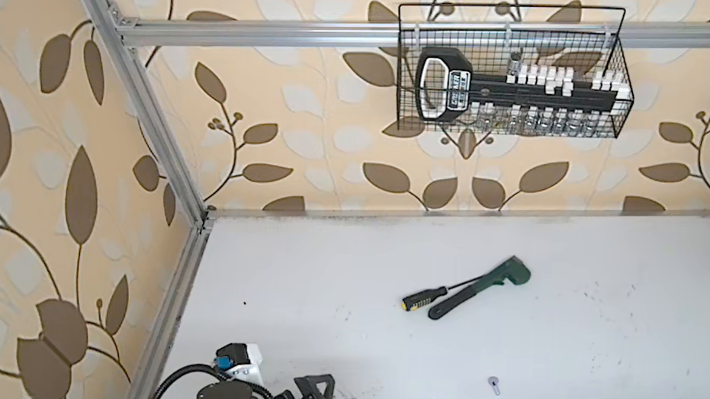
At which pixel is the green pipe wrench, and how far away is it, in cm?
(514, 271), 110.9 cm
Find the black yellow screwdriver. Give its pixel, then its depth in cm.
(409, 304), 105.1 cm
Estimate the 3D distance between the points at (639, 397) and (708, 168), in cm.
53.0
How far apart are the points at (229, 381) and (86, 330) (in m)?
0.38
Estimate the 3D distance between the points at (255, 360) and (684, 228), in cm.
94.3
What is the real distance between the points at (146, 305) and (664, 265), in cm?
101.8
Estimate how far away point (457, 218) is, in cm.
124.6
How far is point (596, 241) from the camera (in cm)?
121.4
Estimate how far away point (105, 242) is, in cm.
93.1
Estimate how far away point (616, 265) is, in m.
1.13
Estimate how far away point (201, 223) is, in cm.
125.1
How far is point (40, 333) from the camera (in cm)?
78.2
